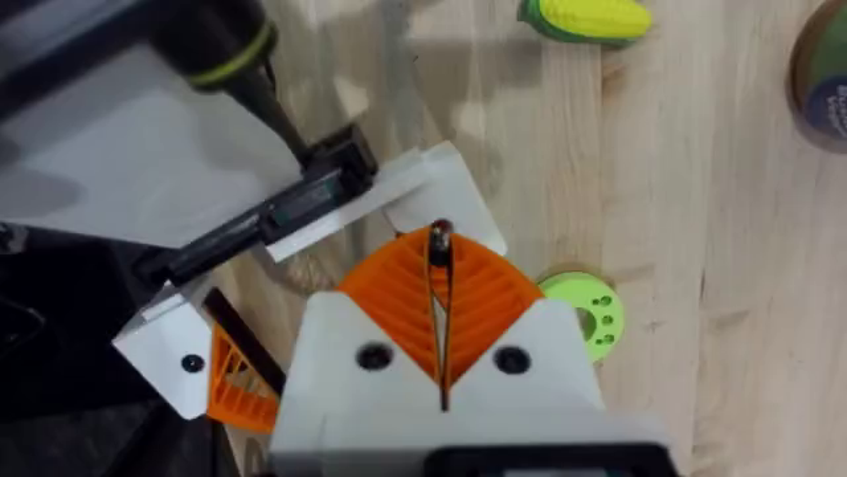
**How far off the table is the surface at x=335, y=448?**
30.5cm

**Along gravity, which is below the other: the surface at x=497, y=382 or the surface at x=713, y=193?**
The surface at x=713, y=193

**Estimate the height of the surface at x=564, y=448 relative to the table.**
30.9cm

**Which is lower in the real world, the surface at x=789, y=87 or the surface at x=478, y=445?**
The surface at x=789, y=87

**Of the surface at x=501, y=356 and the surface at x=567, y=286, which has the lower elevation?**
The surface at x=567, y=286

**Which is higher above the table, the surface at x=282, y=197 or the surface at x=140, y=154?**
The surface at x=140, y=154

